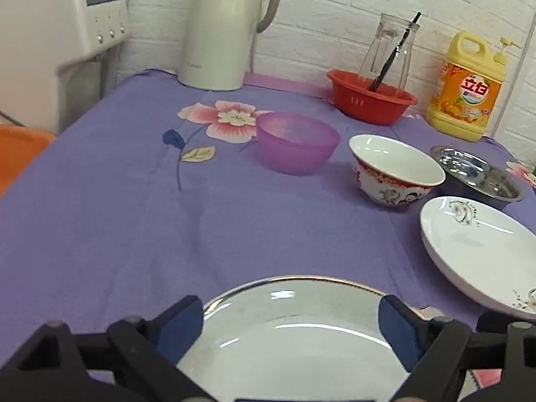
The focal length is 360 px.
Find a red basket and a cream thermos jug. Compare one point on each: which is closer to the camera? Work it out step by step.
Red basket: at (382, 106), depth ≈ 61.9 cm
Cream thermos jug: at (223, 25), depth ≈ 55.1 cm
Comparison: 55.1 < 61.9
Closer to the camera: cream thermos jug
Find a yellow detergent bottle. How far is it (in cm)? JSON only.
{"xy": [471, 76], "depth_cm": 67.4}
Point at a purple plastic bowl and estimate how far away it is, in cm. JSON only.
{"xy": [296, 144], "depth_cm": 36.7}
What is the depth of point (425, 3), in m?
0.678
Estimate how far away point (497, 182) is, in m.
0.464
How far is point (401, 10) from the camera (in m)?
0.686
